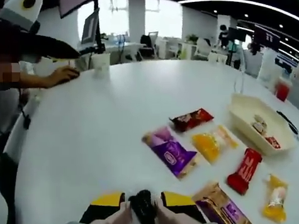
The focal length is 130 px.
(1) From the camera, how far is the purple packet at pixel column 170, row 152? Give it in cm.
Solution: 16.4
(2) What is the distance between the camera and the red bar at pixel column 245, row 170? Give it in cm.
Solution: 13.6
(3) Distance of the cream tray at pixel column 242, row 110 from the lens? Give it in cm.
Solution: 28.5
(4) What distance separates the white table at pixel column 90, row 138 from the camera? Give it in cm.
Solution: 19.9
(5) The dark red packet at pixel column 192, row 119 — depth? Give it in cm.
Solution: 22.9
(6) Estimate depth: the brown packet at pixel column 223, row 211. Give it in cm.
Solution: 9.2
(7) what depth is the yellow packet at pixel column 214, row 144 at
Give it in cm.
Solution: 17.3
